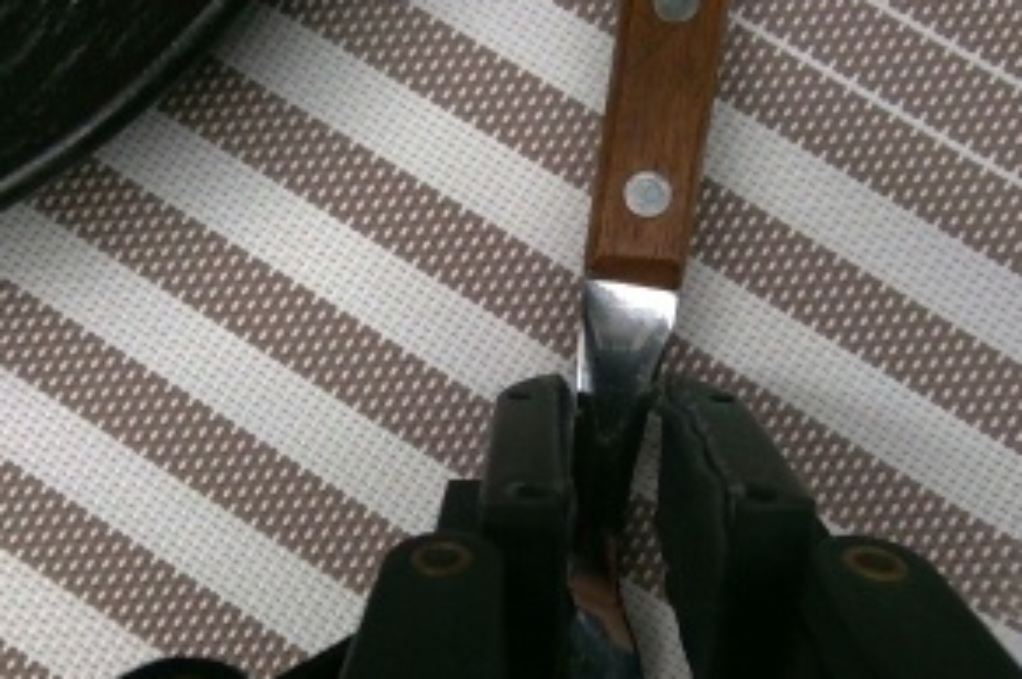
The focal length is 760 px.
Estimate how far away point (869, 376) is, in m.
0.11
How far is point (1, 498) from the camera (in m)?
0.11
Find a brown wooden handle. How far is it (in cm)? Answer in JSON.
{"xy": [617, 250], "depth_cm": 8.3}
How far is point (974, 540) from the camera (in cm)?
10.9
